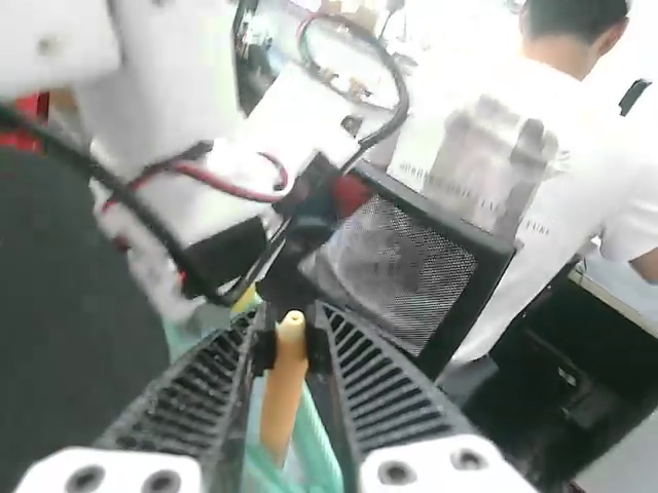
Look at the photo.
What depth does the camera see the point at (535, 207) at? 0.655 meters
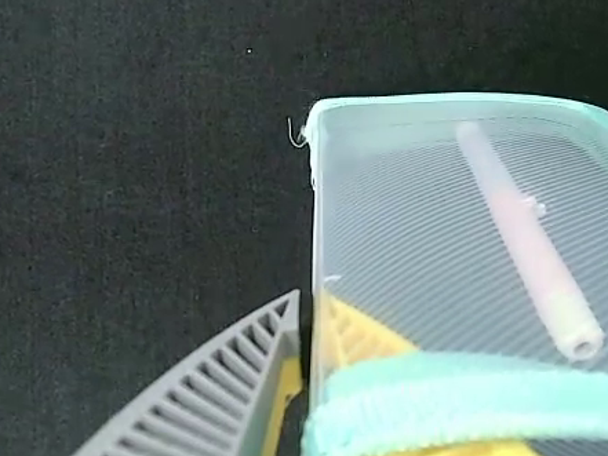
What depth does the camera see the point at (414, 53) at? 0.265 meters
